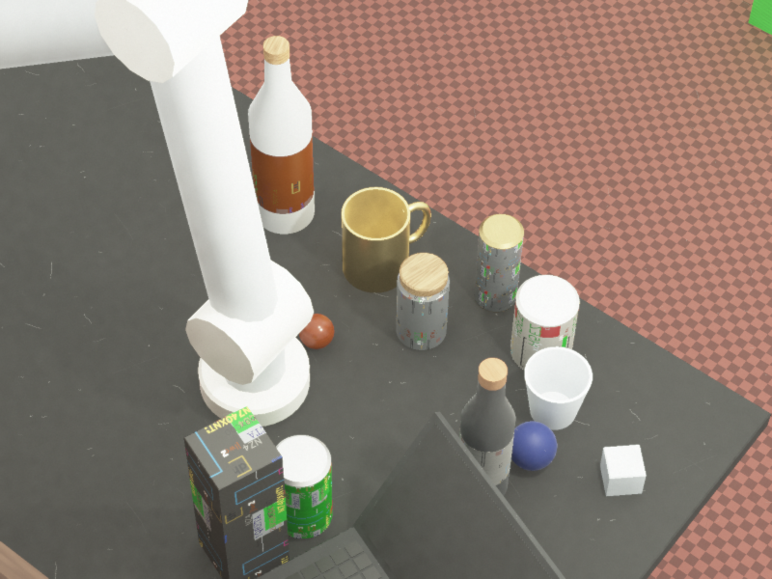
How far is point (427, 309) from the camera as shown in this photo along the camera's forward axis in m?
2.16

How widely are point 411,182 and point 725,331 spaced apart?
26.67 inches

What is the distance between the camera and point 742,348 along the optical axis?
11.085 feet

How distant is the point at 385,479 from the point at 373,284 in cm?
26.9

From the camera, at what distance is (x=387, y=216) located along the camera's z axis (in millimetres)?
2287

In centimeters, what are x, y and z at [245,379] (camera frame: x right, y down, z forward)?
(-15.9, 10.2, 208.2)

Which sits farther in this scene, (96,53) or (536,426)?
(536,426)

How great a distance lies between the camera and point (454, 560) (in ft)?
6.45

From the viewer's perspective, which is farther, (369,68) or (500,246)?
(369,68)

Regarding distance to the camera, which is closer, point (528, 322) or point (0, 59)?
point (0, 59)

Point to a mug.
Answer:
[377,221]

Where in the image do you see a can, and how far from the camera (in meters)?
(543,317), 2.129 meters

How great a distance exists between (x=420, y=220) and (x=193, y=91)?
61.8 cm

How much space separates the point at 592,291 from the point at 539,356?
1.33 metres

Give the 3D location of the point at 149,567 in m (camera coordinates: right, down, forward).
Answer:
(-0.264, 0.311, 2.052)

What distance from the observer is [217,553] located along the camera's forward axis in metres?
2.00

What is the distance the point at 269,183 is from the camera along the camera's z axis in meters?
2.27

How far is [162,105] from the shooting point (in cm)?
181.8

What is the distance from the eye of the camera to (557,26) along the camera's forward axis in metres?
3.87
